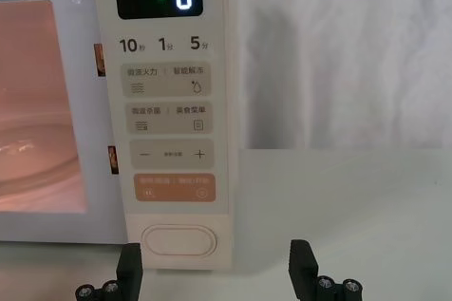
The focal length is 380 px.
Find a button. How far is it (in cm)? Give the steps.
Position in the image: (163, 239)
Opposite edges: (142, 240), (216, 240)
Size in pixels = 216 - 142 = 74 px
Real size: about 5.7 cm
Distance from the camera = focal length * real size / size in pixels = 380 * 5.7 / 74 = 29.3 cm
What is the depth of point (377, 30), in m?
0.544
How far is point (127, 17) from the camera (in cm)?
23.1
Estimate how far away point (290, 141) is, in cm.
60.8
